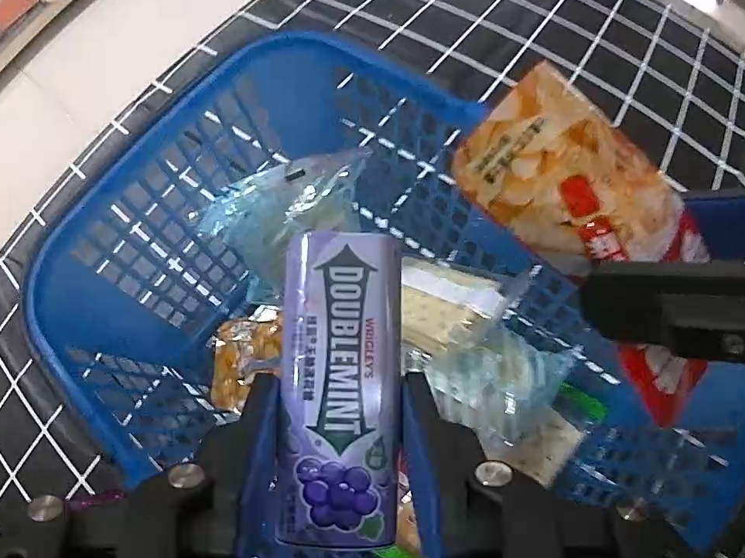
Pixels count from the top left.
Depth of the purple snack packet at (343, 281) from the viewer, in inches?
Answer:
4.6 inches
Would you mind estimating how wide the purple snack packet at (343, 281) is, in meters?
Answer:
0.028 meters
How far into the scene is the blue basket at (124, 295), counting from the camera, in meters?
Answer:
0.207 meters
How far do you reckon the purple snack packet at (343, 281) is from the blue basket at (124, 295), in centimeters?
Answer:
13.5 centimeters
